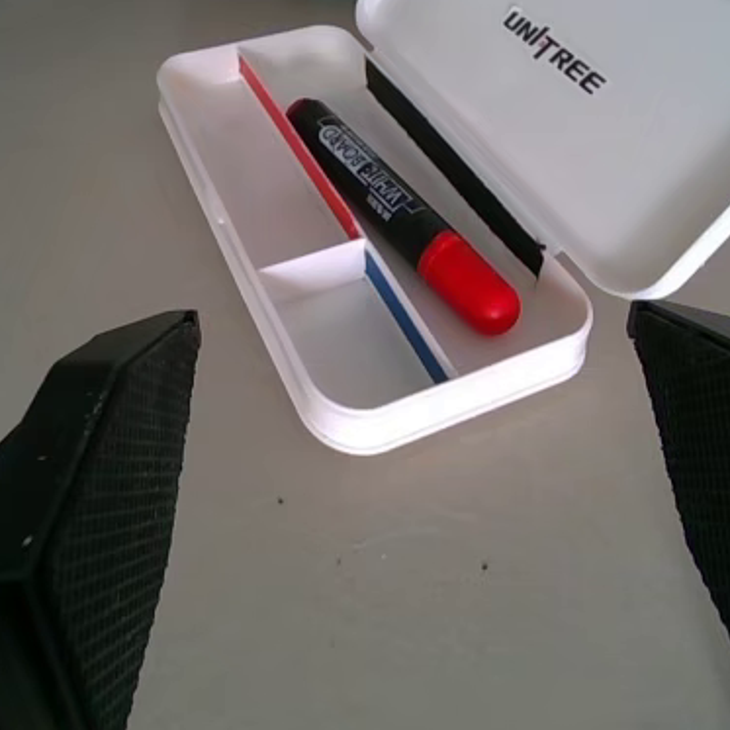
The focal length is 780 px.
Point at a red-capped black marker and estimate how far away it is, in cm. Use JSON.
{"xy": [447, 261], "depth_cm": 23.4}
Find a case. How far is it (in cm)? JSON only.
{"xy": [576, 87], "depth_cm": 24.6}
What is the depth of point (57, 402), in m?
0.072
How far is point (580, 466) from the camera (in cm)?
20.3
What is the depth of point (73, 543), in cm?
6.2
